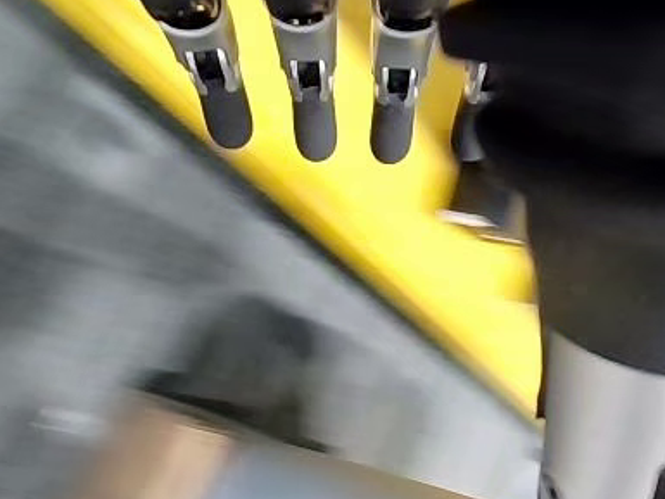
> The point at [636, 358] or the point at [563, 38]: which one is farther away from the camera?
the point at [636, 358]
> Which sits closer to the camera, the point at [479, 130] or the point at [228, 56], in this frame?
the point at [479, 130]
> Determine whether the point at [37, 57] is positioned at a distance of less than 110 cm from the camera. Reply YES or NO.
YES
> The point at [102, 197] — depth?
about 50.0 cm
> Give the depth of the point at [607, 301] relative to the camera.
about 8.0 cm
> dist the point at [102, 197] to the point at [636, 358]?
about 49.5 cm
